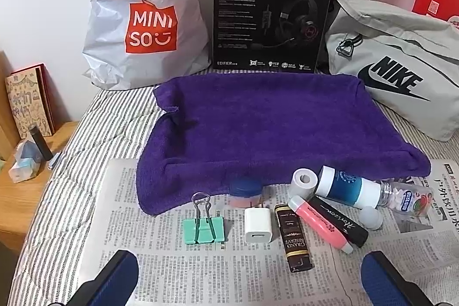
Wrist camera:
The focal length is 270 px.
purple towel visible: YES
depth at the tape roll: 30.2 centimetres
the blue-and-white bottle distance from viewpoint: 28.8 centimetres
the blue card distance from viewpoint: can't see any blue card
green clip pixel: (205, 229)
